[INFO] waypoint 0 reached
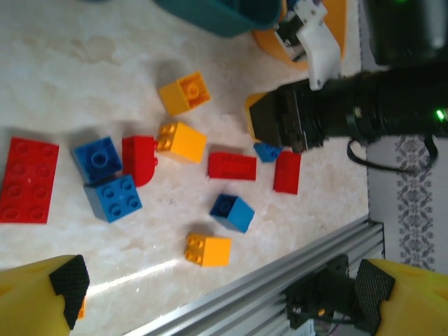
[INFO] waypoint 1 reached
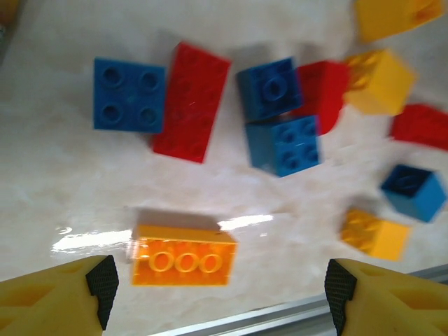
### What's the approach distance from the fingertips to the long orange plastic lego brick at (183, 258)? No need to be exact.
61 mm.

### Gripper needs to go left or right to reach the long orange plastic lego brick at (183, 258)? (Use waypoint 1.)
Left.

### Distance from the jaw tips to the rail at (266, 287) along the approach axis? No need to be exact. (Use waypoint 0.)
224 mm.

